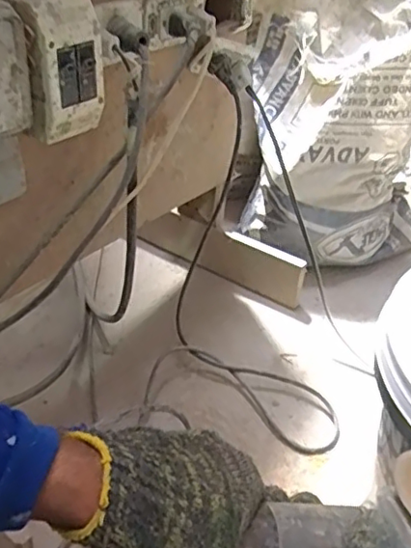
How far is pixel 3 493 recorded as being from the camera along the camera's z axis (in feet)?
0.895

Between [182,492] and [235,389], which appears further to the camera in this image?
[235,389]

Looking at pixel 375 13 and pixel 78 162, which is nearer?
pixel 78 162

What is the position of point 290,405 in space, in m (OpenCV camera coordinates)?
(0.128, 0.196, 0.875)

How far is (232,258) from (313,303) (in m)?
0.168

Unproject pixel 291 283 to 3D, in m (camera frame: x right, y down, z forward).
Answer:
(0.154, 0.015, 1.029)

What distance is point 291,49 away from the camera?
1030 millimetres

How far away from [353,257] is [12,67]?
0.752 m

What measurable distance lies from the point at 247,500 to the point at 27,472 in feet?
0.424

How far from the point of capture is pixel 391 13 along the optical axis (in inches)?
38.21

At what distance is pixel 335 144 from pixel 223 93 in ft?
0.699

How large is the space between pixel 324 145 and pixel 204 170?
0.687 ft

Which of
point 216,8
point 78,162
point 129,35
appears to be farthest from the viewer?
point 216,8

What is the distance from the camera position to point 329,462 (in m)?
0.797

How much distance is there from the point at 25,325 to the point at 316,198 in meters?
0.565

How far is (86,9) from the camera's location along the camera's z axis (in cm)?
52.7

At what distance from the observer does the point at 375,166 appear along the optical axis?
1.002 meters

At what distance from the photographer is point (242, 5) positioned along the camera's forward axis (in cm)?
82.5

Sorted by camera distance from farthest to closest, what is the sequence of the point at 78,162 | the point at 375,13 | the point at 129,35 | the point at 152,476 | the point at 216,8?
1. the point at 375,13
2. the point at 216,8
3. the point at 78,162
4. the point at 129,35
5. the point at 152,476

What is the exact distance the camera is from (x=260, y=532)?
1.157 ft

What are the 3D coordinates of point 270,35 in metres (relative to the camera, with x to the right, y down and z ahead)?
(0.123, -0.449, 1.053)

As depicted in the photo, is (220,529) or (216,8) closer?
(220,529)

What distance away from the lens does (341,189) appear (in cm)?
100.3
